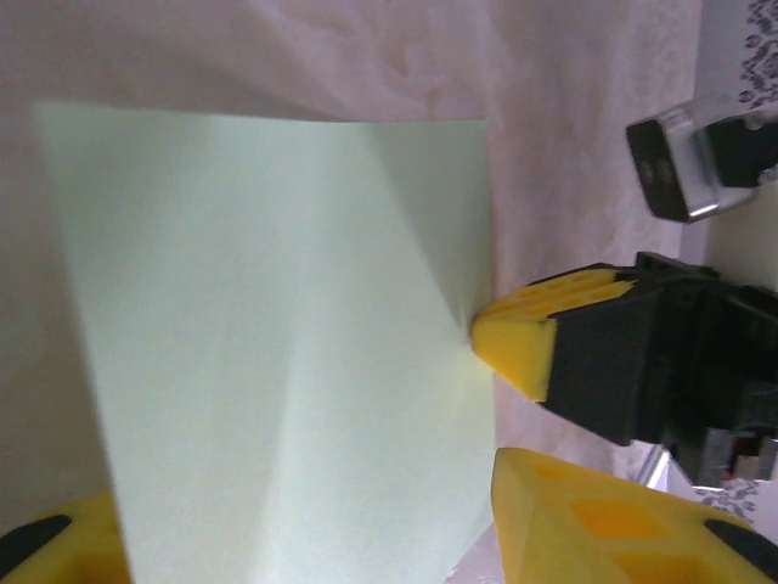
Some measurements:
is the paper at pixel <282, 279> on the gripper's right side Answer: No.
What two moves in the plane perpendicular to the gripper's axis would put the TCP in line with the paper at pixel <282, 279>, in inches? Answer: Left 1.0 in and up 0.9 in.
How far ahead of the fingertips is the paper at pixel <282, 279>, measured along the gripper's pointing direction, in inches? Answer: Roughly 1.7 in.
